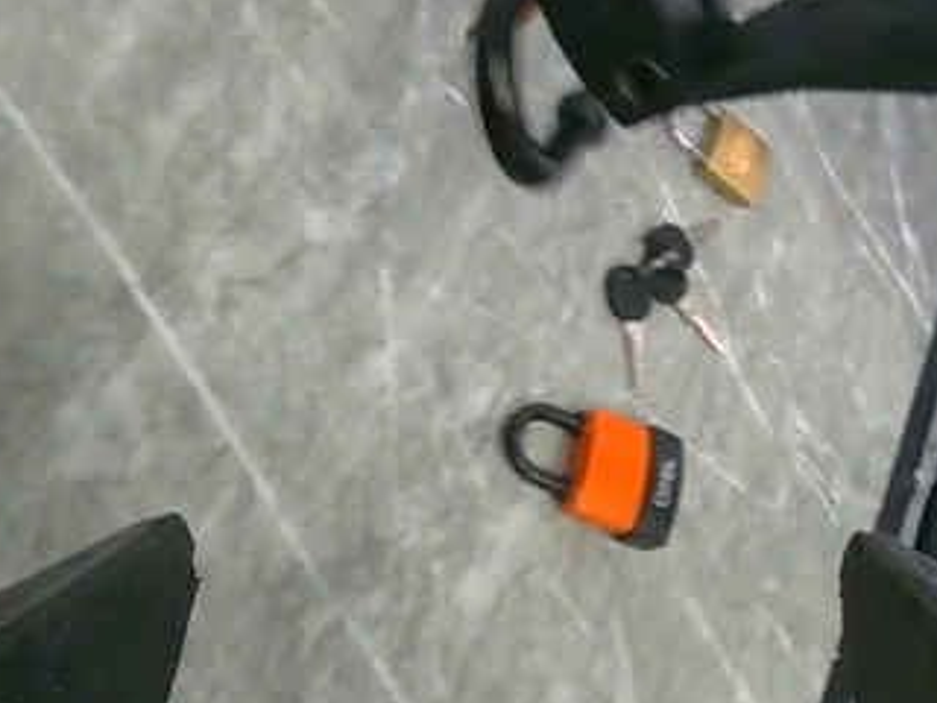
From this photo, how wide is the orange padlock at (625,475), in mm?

About 43 mm.

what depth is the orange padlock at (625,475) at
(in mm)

About 431 mm.

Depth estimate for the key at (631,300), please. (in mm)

About 477 mm.

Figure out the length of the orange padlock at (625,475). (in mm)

About 70 mm.

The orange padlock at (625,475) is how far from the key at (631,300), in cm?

About 8.4 cm.

